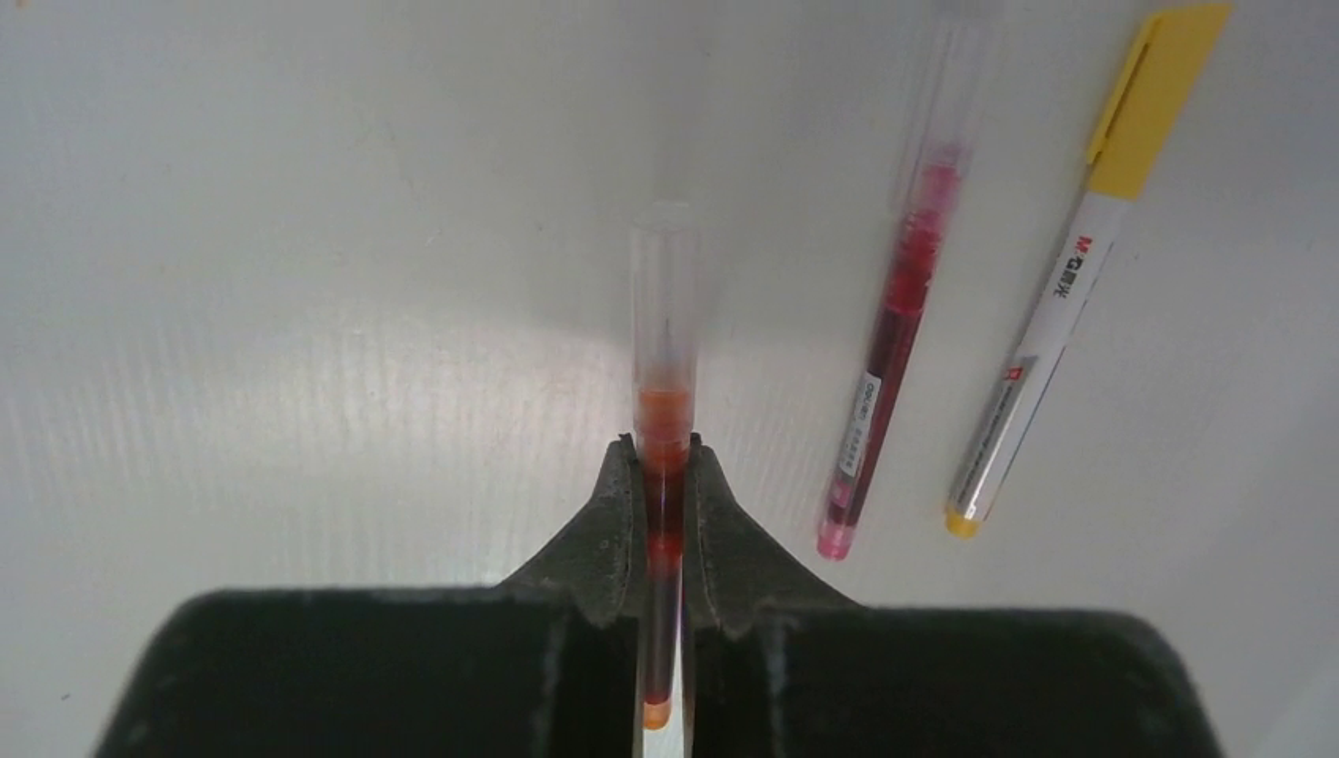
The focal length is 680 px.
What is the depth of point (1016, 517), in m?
0.208
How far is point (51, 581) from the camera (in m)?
0.190
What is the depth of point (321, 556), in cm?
19.4
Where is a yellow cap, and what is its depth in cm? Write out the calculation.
Pixel: (1178, 35)
Endpoints: (1119, 78), (1180, 108)
Apparent size = sqrt((1180 - 1119)^2 + (108 - 78)^2) = 68 px
Actual size: about 1.5 cm
Depth = focal length * actual size / apparent size = 680 * 1.5 / 68 = 15.0 cm
